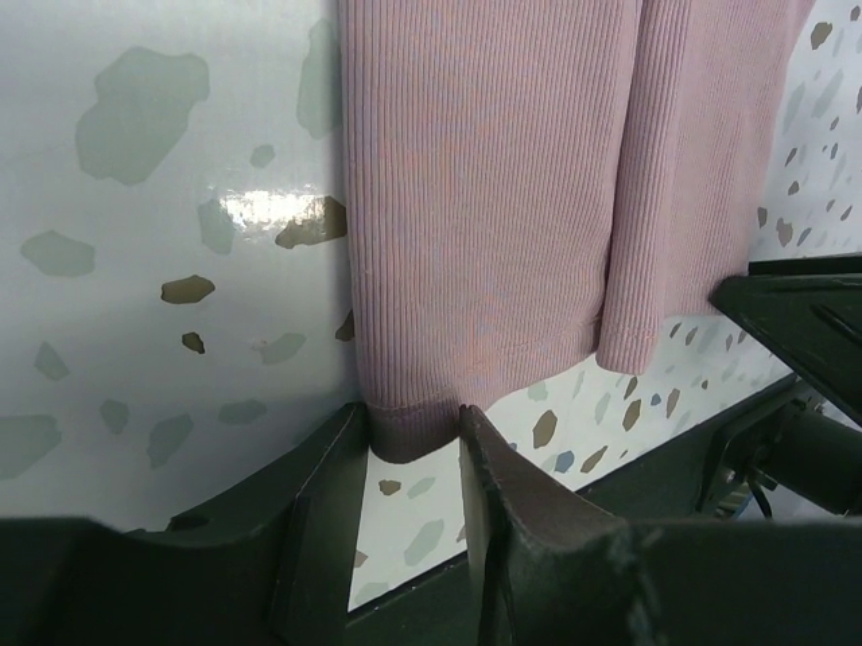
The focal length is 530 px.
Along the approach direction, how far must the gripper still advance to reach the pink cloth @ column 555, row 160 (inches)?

2.0

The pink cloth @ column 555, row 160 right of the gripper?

Yes

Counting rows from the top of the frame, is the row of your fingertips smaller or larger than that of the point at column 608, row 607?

Smaller

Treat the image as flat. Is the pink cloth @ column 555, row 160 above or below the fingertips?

Above

